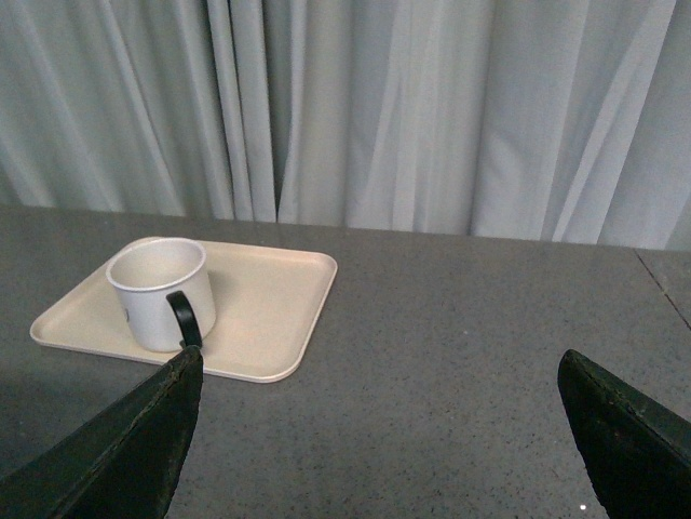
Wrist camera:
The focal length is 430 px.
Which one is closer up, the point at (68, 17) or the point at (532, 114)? The point at (532, 114)
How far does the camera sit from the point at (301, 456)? About 0.345 m
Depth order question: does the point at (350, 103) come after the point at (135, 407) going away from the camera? Yes
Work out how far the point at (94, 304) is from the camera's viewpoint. About 0.519 m
